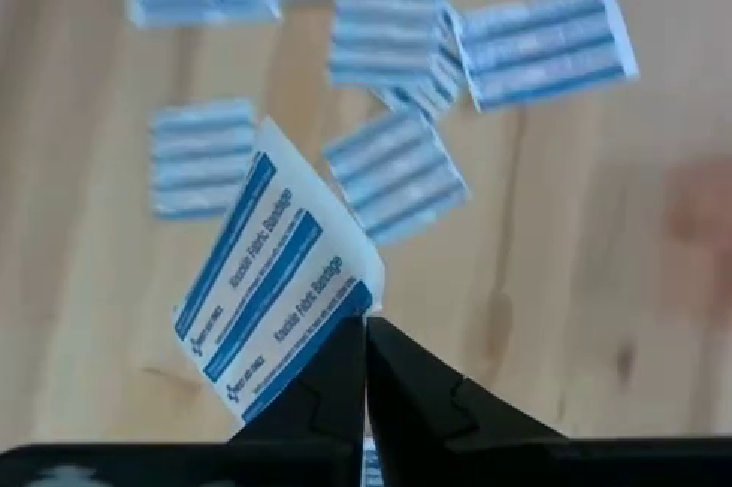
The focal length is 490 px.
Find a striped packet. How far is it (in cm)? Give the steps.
Pixel: (395, 172)
Edges: (367, 125), (425, 226)
Size in the image = √((425 − 367)² + (226 − 125)²) = 116 px
True size ≈ 6.4 cm
Distance = focal length × true size / size in the image = 490 × 6.4 / 116 = 27.0 cm
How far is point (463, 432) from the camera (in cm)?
5.9
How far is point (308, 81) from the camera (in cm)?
27.5
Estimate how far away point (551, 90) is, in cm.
26.4
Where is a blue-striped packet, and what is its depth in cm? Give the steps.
Pixel: (544, 47)
Edges: (463, 63), (627, 30)
Size in the image = √((627 − 463)² + (63 − 30)²) = 167 px
True size ≈ 9.1 cm
Distance = focal length × true size / size in the image = 490 × 9.1 / 167 = 26.7 cm
